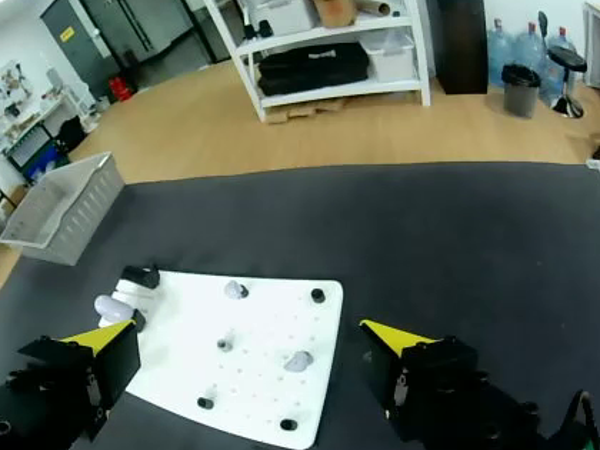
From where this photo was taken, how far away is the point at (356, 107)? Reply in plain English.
Looking through the camera, the point at (356, 107) is about 190 cm away.
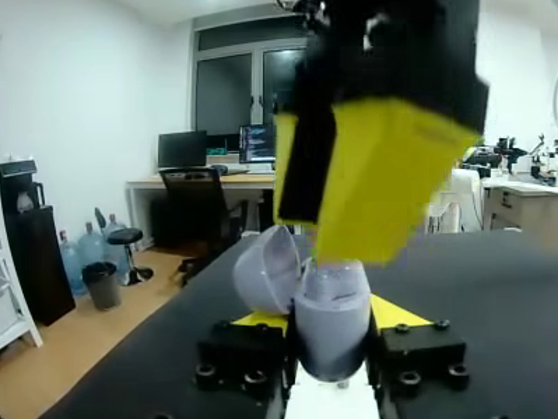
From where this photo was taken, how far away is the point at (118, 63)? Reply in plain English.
Looking through the camera, the point at (118, 63) is about 223 cm away.
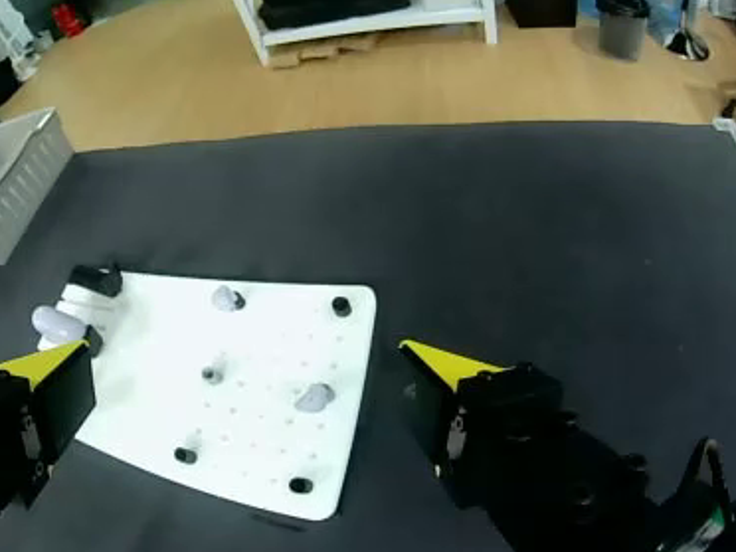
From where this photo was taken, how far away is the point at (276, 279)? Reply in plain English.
Looking through the camera, the point at (276, 279) is about 32 cm away.
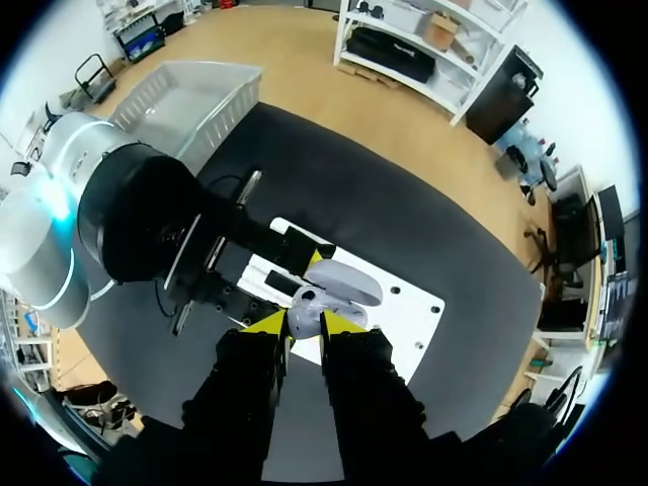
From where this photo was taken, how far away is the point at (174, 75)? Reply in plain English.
Looking through the camera, the point at (174, 75) is about 35 cm away.
